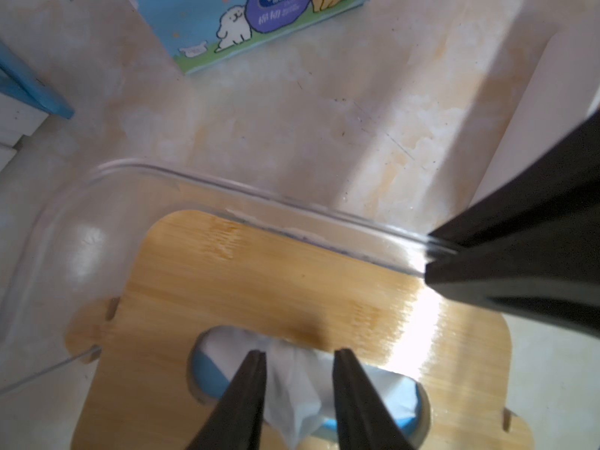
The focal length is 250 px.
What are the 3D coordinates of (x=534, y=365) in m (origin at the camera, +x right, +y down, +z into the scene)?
(0.168, 0.094, 0.183)

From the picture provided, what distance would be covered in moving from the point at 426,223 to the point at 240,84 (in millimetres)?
158

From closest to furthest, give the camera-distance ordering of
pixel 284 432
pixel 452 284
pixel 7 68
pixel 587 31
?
pixel 452 284
pixel 284 432
pixel 7 68
pixel 587 31

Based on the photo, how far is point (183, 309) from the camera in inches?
3.87

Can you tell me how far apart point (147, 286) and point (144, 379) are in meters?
0.032

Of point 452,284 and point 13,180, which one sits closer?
point 452,284

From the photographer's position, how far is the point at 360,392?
0.235 feet

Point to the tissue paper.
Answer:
[296, 385]

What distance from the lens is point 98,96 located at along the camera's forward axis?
0.549ft

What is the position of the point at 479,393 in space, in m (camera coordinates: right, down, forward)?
(0.076, 0.067, 0.108)

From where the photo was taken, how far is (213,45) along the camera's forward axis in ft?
0.495

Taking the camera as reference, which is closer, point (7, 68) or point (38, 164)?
point (7, 68)

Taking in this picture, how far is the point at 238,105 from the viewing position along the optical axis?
17.2cm

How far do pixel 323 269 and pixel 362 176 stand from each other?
0.095 meters

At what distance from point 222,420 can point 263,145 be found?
147mm

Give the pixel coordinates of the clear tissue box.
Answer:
(206, 183)

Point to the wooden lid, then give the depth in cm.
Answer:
[264,280], 10.1 cm

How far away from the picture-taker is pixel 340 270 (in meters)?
0.102

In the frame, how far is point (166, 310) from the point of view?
0.321 ft

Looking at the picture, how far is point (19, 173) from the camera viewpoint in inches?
6.50
